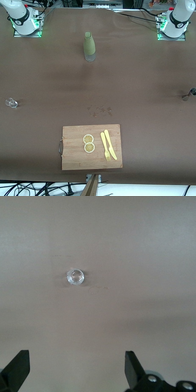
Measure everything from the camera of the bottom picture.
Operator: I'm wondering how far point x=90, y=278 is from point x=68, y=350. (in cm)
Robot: A string stretched from point x=68, y=350 to point x=90, y=278 would measure 27.1 cm.
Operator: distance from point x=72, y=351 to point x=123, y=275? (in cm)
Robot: The distance from point x=72, y=351 to point x=123, y=275 is 32.4 cm.
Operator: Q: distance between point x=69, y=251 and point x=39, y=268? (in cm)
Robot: The estimated distance from point x=39, y=268 to point x=69, y=251 is 11.3 cm.
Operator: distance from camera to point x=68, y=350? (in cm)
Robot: From where the picture was taken, point x=68, y=350 is about 58.3 cm away.
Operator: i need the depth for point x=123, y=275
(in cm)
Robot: From the viewpoint of this photo, point x=123, y=275 is 54.8 cm away.
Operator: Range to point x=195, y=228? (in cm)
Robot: The estimated depth of point x=195, y=228 from the camera is 53.6 cm.
